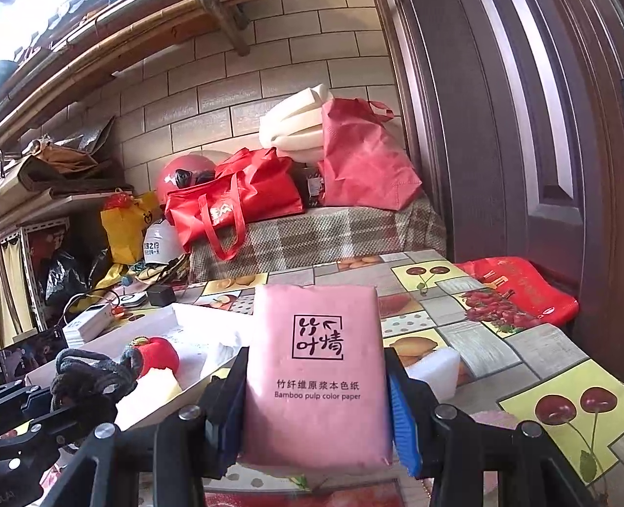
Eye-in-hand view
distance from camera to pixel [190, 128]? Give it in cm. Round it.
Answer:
112 cm
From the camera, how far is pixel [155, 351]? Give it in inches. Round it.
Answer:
12 in
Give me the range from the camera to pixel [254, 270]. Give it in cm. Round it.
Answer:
86 cm
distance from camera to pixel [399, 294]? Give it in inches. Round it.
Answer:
19 in
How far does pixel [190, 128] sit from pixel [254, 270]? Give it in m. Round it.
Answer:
0.72 m
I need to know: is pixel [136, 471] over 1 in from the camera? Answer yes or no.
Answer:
yes
